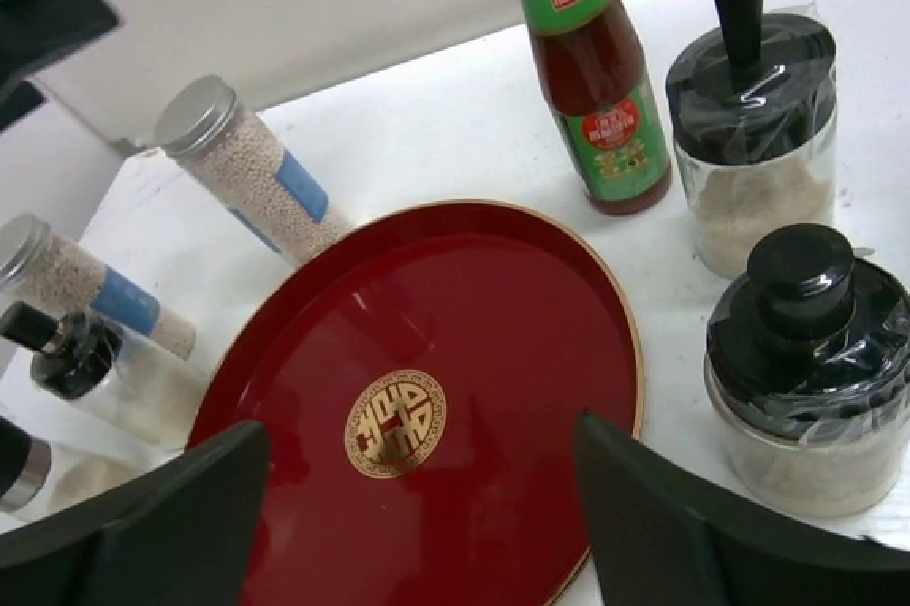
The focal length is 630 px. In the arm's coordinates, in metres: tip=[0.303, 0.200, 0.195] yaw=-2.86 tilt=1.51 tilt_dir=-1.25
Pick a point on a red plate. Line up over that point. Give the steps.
Red plate: pixel (421, 371)
Spot straight below the gripper: (612, 596)
Gap right in the image ≈ -0.093 m
Gap up in the image ≈ 0.143 m
Image right, in the arm's axes = (cos(yaw), sin(yaw)) = (cos(-2.86), sin(-2.86)) = (-0.961, -0.278)
Image up, in the arm's axes = (-sin(yaw), cos(yaw)) = (0.278, -0.961)
Move = gap right · image right + gap up · image up = -0.093 · (-0.961, -0.278) + 0.143 · (0.278, -0.961) = (0.129, -0.112) m
Target = tip + move = (0.303, 0.200) + (0.129, -0.112) = (0.432, 0.088) m
Length of the move = √(0.129² + (-0.112)²) = 0.171 m
Lined up to begin with (within 0.02 m)? 0.171 ≥ 0.02, so no
